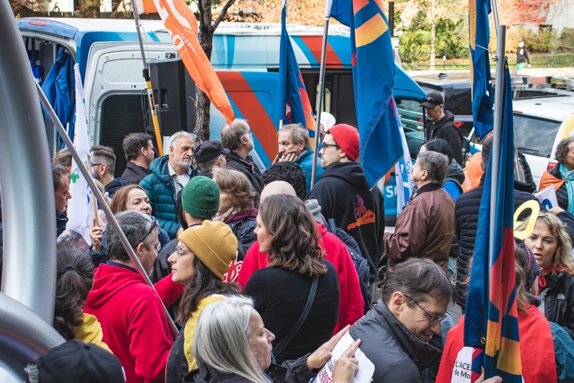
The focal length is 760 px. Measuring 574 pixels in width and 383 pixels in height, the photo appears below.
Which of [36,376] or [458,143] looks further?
[458,143]

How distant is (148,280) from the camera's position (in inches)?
144

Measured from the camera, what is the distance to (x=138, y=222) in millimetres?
4119

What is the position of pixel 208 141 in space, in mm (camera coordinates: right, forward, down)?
(-656, 6378, -418)

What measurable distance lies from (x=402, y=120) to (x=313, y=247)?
32.3ft

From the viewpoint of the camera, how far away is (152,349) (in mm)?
3574

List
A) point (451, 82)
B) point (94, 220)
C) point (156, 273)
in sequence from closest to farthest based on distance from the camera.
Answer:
point (156, 273), point (94, 220), point (451, 82)

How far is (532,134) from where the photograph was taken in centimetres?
1046

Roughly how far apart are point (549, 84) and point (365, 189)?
942 cm

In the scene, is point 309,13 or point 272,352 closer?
point 272,352

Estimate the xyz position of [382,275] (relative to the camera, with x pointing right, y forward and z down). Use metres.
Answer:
(0.88, 6.91, 0.76)

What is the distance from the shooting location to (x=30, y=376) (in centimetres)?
188

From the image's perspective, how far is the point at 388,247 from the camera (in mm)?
5825

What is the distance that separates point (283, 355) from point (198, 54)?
446 cm

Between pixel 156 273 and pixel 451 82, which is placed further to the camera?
pixel 451 82

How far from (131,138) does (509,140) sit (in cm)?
464

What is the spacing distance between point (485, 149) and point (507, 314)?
2653 mm

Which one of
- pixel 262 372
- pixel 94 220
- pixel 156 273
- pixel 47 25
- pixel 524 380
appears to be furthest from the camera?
pixel 47 25

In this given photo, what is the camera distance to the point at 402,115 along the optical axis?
43.7ft

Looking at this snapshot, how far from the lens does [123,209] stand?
206 inches

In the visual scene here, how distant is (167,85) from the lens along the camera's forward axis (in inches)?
324

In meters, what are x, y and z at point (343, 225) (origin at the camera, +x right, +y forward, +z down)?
(0.42, 5.64, 0.25)

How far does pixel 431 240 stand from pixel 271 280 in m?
2.62
